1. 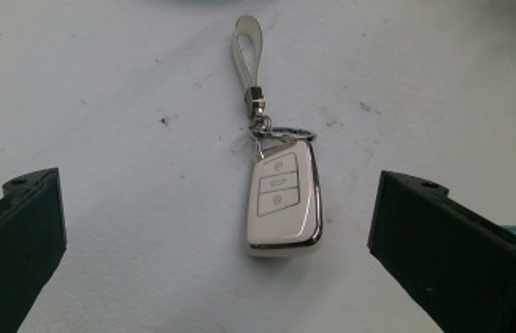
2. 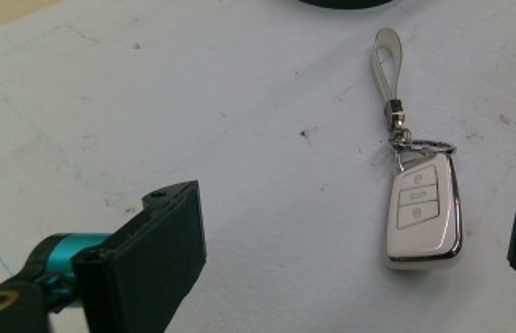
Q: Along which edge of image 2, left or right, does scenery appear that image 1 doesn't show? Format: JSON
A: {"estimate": "left"}
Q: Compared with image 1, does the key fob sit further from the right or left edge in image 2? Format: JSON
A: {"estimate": "left"}
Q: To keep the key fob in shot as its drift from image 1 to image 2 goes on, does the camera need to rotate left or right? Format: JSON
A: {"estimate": "right"}
